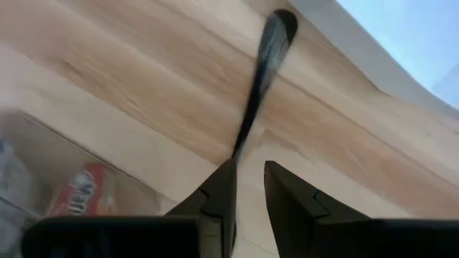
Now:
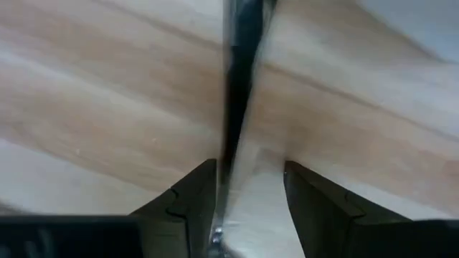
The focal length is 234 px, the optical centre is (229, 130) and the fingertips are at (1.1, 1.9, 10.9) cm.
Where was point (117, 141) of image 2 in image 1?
[170, 107]
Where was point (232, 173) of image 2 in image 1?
[242, 147]
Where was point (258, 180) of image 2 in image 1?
[259, 152]
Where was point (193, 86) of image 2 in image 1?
[230, 79]
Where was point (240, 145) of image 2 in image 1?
[252, 126]
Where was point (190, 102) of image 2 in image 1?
[226, 89]
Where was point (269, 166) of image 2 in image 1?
[269, 143]
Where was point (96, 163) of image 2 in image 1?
[150, 120]
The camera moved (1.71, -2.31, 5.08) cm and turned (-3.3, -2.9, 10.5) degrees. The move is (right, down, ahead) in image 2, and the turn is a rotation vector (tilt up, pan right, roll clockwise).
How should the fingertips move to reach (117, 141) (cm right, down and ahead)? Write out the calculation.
Same point in image 1: (170, 107)
Lens distortion: small
With the camera's turn undone = (170, 107) rotated by (3.3, 2.9, -10.5) degrees = (178, 104)
Disparity in x = 178 - 117 = 61 px
Pixels from centre = 178 - 229 = -51 px
Depth = (focal length * move right - pixels from centre * move ahead) / disparity = (234 * 1.71 - (-51) * 5.08) / 61 = (400.14 - (-259.08)) / 61 = 659.22 / 61 = 10.8 cm
Right of the camera = (x - centre x) * depth / focal length = (117 - 229) * 10.8 / 234 = -5.2 cm
Down from the camera = (y - centre y) * depth / focal length = (141 - 130) * 10.8 / 234 = 0.5 cm
From the fingertips = (right, down, depth) - fingertips = (-5.2, 0.5, 10.8) - (1.1, 1.9, 10.9) = (-6.3, -1.4, -0.1) cm
Is that point where the fingertips would close? no
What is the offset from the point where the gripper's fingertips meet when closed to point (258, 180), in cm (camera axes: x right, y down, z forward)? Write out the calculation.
Same point in image 1: (259, 152)
Lens distortion: small
With the camera's turn undone = (259, 152) rotated by (3.3, 2.9, -10.5) degrees = (273, 132)
Disparity in y = 132 - 180 = -48 px
Pixels from centre = 132 - 130 = 2 px
Depth = (focal length * move down - pixels from centre * move ahead) / disparity = (234 * (-2.31) - 2 * 5.08) / (-48) = (-540.54 - 10.16) / (-48) = -550.7 / (-48) = 11.5 cm
Right of the camera = (x - centre x) * depth / focal length = (258 - 229) * 11.5 / 234 = 1.4 cm
Down from the camera = (y - centre y) * depth / focal length = (180 - 130) * 11.5 / 234 = 2.5 cm
From the fingertips = (right, down, depth) - fingertips = (1.4, 2.5, 11.5) - (1.1, 1.9, 10.9) = (0.3, 0.6, 0.6) cm
Is that point where the fingertips would close? yes
